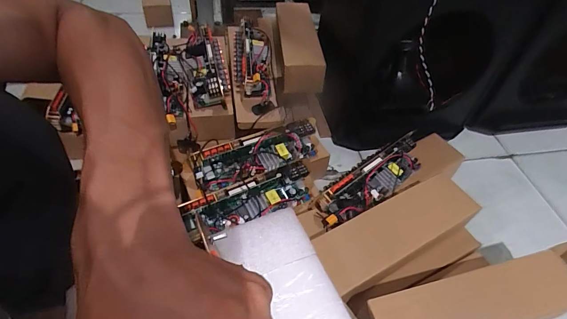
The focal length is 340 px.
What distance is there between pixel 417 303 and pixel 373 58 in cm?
58.9

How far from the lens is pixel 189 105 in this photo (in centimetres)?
69.9

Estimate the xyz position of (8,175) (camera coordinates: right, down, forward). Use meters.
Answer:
(-0.191, 0.011, 0.234)

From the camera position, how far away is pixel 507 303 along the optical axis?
1.527 ft

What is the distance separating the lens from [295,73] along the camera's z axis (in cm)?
74.5

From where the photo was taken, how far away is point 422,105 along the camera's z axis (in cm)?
81.6

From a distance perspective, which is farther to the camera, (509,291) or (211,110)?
(211,110)

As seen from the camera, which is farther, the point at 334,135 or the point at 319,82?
the point at 334,135

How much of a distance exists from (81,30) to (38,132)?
0.275 feet

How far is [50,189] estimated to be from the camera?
0.819 ft

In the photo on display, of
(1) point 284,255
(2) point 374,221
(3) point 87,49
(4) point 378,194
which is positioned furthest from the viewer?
(4) point 378,194

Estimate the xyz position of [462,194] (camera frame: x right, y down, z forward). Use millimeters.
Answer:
(302, 59, 570)

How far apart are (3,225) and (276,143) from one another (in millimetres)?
485

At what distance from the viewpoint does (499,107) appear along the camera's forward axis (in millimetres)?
884

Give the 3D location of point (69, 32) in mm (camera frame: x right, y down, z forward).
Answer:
(-157, -93, 249)

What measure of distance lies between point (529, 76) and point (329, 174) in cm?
54.9

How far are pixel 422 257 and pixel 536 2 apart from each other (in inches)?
21.56

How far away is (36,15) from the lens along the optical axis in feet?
0.773

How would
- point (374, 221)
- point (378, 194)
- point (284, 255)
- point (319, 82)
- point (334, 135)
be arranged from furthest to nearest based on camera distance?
point (334, 135) → point (319, 82) → point (378, 194) → point (374, 221) → point (284, 255)

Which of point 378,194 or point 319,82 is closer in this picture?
point 378,194

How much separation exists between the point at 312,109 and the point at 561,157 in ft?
2.147

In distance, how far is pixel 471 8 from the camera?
69.0 centimetres

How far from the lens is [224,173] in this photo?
2.187 feet
